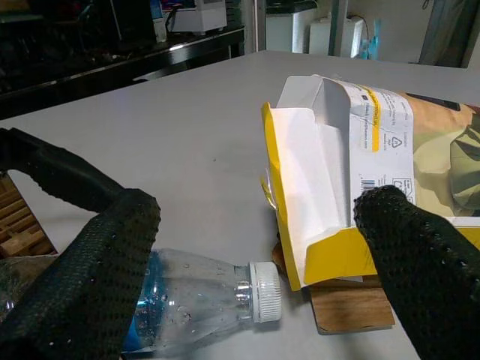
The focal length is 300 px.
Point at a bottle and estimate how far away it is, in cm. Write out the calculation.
Pixel: (197, 299)
Endpoints: (200, 345), (211, 259)
Span in pixels = √((211 - 200)² + (345 - 259)²) = 87 px
Physical span ≈ 4.4 cm
Distance from the camera = focal length × physical span / span in pixels = 300 × 4.4 / 87 = 15.2 cm
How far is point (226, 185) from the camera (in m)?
0.27
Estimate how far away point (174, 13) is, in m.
1.29
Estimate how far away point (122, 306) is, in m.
0.07
